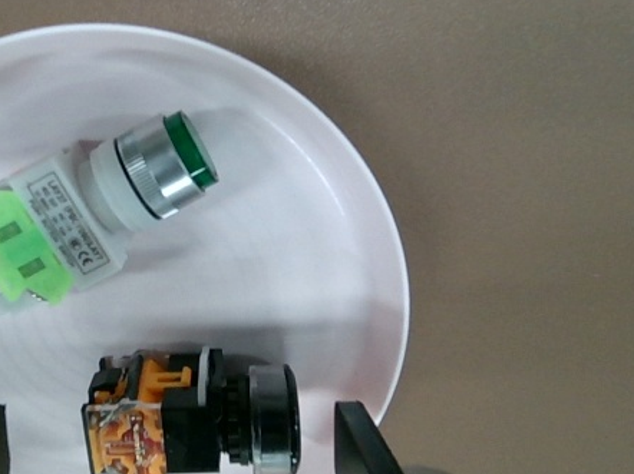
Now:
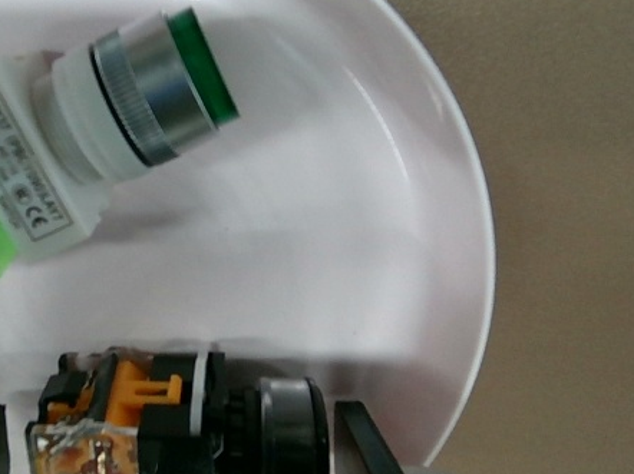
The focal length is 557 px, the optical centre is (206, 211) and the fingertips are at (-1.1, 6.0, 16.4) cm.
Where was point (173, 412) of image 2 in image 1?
[185, 392]
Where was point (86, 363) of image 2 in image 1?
[120, 362]
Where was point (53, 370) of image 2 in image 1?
[96, 368]
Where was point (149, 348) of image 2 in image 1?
[166, 349]
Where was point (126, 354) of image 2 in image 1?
[149, 355]
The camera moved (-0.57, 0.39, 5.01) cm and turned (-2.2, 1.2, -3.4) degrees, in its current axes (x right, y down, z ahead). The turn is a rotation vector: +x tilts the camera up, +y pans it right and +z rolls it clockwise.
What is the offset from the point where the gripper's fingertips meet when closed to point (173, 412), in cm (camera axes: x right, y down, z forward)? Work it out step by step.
Match in image 1: (185, 392)
Lens distortion: small
Without the rotation = (185, 392) rotated by (2.2, -1.2, 3.4) degrees = (164, 367)
Parallax in y = 367 - 412 = -45 px
Pixels from centre = 367 - 211 = 156 px
Depth = (focal length × move down - pixels from centre × move ahead) / parallax = (557 × 0.39 - 156 × 5.01) / (-45) = (217.23 - 781.56) / (-45) = -564.33 / (-45) = 12.5 cm
Right of the camera = (x - centre x) × depth / focal length = (173 - 206) × 12.5 / 557 = -0.7 cm
Down from the camera = (y - centre y) × depth / focal length = (412 - 211) × 12.5 / 557 = 4.5 cm
From the fingertips = (right, down, depth) - fingertips = (-0.7, 4.5, 12.5) - (-1.1, 6.0, 16.4) = (0.4, -1.5, -3.9) cm
Is that point where the fingertips would close? no
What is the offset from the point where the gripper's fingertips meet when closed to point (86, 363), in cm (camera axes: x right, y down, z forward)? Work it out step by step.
Match in image 1: (120, 362)
Lens distortion: small
Without the rotation = (120, 362) rotated by (2.2, -1.2, 3.4) degrees = (101, 334)
Parallax in y = 334 - 363 = -29 px
Pixels from centre = 334 - 211 = 123 px
Depth = (focal length × move down - pixels from centre × move ahead) / parallax = (557 × 0.39 - 123 × 5.01) / (-29) = (217.23 - 616.23) / (-29) = -399 / (-29) = 13.8 cm
Right of the camera = (x - centre x) × depth / focal length = (86 - 206) × 13.8 / 557 = -3.0 cm
Down from the camera = (y - centre y) × depth / focal length = (363 - 211) × 13.8 / 557 = 3.8 cm
From the fingertips = (right, down, depth) - fingertips = (-3.0, 3.8, 13.8) - (-1.1, 6.0, 16.4) = (-1.9, -2.2, -2.6) cm
Is that point where the fingertips would close? no
